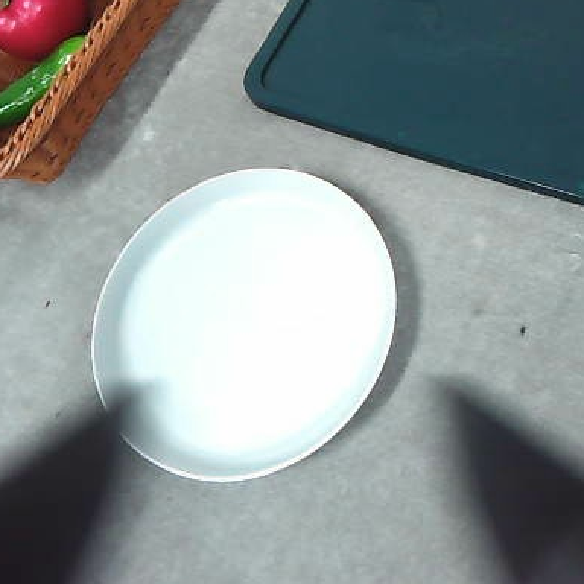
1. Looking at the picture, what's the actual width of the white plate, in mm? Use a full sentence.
The physical width of the white plate comes out to 169 mm.
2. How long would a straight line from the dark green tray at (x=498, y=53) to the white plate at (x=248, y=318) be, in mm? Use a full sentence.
distance from the dark green tray to the white plate is roughly 227 mm
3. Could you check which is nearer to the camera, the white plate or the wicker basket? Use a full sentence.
Of the two, the white plate and the wicker basket, the one nearest the camera is the white plate.
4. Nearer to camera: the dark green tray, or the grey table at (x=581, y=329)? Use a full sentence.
Comparing how far the dark green tray and the grey table are from the camera, the nearer is the grey table.
